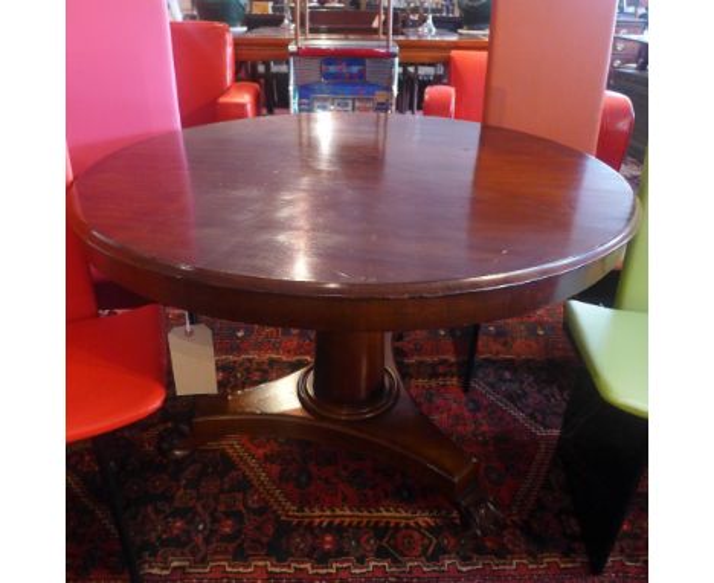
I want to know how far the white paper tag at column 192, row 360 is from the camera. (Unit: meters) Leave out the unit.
1.58
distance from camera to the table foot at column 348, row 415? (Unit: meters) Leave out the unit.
1.81
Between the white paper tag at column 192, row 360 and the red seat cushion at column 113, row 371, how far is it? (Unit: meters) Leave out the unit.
0.18
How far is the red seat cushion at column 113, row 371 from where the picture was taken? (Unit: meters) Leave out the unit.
1.45
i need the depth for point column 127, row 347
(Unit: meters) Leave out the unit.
1.53
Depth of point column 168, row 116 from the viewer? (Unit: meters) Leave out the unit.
1.94
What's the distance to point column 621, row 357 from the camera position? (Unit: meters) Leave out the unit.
1.50
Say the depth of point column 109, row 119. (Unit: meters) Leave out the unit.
1.87
